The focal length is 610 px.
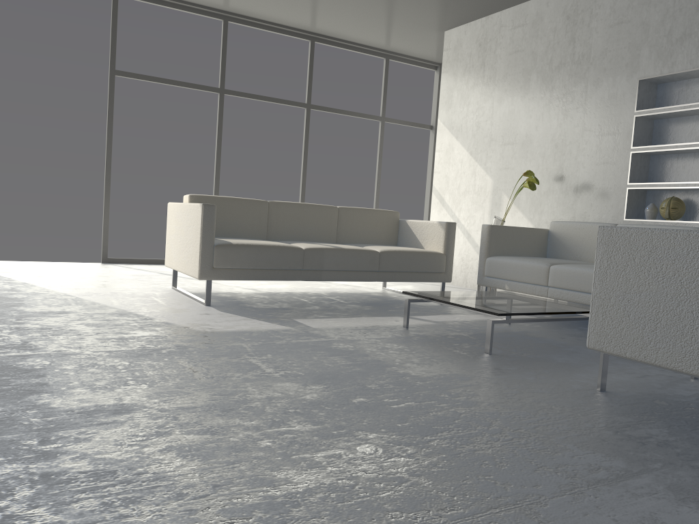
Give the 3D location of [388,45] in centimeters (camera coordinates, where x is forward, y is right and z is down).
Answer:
(666, 42, -238)

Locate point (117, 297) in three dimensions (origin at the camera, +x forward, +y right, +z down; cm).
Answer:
(359, -138, 21)

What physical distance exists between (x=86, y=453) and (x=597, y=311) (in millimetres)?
1663

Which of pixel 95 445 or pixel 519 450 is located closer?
pixel 95 445

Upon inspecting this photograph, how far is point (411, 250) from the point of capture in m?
4.24

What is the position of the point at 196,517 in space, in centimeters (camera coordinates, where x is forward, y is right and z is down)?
(109, -27, 46)

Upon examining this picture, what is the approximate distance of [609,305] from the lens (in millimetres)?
2075

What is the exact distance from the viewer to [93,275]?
4630mm

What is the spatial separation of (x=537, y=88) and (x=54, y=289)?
12.9 ft

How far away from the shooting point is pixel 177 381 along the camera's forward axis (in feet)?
6.35

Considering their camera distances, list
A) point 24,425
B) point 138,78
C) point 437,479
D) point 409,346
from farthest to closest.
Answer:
point 138,78, point 409,346, point 24,425, point 437,479

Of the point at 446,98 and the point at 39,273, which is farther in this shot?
the point at 446,98

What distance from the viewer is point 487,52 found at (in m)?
5.52

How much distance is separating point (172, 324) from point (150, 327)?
123 mm

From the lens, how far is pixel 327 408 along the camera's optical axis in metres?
1.77

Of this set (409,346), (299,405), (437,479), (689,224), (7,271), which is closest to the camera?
(437,479)

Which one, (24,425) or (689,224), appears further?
(689,224)

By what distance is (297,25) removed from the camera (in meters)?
6.18

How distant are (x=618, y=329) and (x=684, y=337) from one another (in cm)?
22

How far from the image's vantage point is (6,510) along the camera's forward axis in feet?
3.50

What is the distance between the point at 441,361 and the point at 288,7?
4.33 metres

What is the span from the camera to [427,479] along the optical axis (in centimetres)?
132

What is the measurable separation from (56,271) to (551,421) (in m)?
4.14
